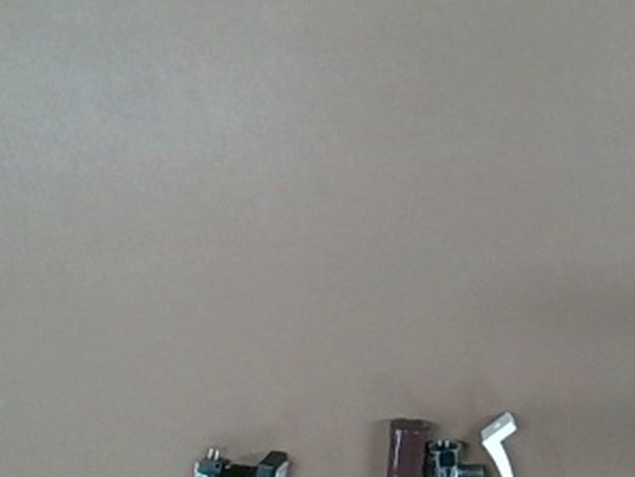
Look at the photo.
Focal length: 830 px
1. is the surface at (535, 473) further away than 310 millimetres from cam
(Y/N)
Y.
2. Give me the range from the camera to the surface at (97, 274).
Its depth is about 605 millimetres.
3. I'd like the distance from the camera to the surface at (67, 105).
It's about 599 millimetres away.
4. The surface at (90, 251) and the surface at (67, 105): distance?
roughly 101 millimetres
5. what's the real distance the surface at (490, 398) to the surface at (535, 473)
67 millimetres
